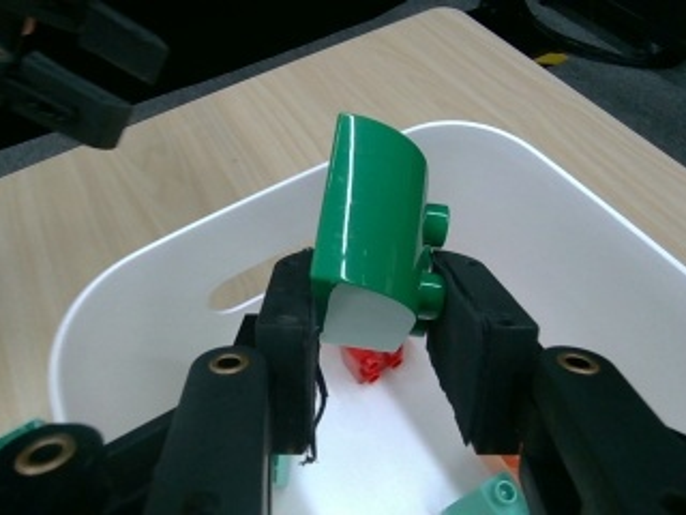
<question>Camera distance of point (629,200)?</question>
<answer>351mm</answer>
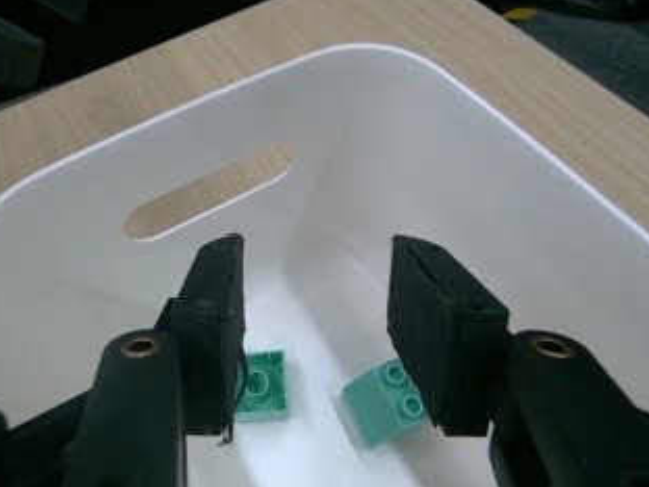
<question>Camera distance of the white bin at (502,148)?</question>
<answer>162mm</answer>
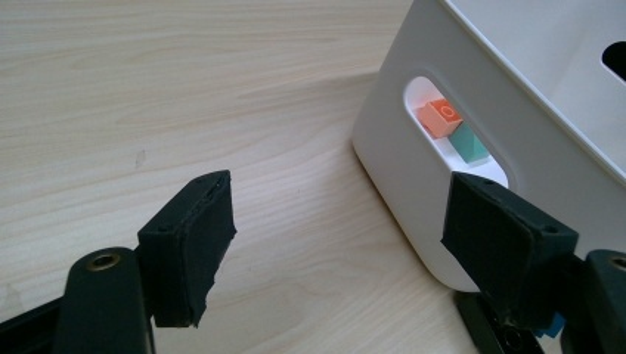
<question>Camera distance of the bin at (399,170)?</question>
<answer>226mm</answer>
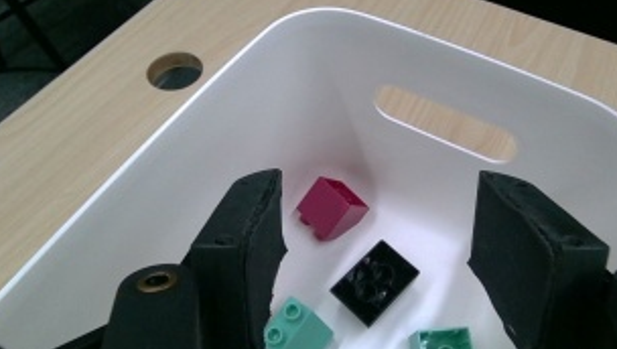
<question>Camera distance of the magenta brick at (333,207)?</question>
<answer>290mm</answer>
